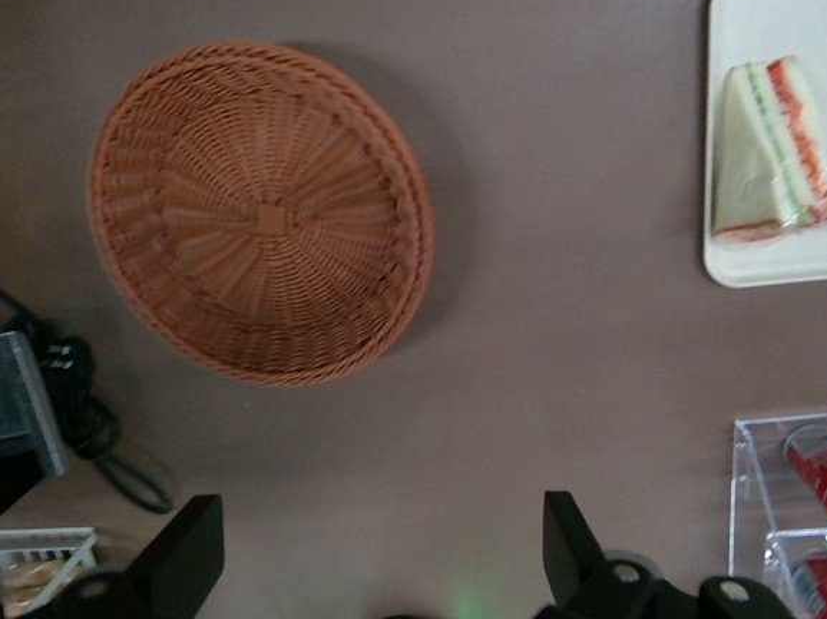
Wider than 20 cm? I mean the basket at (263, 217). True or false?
True.
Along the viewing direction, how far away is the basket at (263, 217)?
49.8 cm.
